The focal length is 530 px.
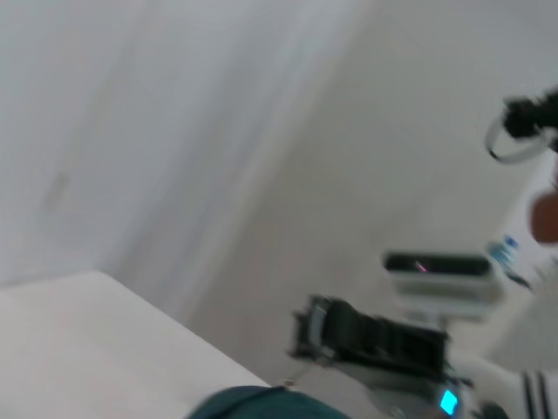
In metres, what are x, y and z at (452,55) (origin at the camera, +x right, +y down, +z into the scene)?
(0.566, -0.498, 1.700)

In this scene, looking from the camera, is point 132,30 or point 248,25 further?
point 248,25

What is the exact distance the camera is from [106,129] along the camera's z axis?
596 mm

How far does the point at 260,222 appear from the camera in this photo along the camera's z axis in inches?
70.68

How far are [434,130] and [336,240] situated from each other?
1.563ft

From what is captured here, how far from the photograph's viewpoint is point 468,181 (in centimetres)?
173.4

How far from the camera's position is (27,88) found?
45.1 centimetres

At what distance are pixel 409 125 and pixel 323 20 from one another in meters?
0.71

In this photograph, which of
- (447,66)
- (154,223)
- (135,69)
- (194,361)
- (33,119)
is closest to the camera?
(33,119)

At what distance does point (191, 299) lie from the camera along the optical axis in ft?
4.65

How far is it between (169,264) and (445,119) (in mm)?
1073

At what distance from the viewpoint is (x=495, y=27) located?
168.1cm

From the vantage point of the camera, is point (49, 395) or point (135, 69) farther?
point (135, 69)

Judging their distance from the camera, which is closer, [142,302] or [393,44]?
[142,302]

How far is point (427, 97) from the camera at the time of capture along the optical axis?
67.71 inches

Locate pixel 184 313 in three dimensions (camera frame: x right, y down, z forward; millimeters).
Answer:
(-241, 275, 1441)

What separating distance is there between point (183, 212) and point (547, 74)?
4.305ft

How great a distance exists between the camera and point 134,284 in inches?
38.16

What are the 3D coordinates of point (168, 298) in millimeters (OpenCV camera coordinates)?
(-240, 197, 1222)

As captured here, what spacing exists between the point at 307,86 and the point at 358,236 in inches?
25.00

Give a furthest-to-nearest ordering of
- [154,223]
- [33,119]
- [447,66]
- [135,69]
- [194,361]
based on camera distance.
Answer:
[447,66] → [154,223] → [194,361] → [135,69] → [33,119]

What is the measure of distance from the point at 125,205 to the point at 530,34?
1.48 metres

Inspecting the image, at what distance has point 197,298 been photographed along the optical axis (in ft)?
4.78
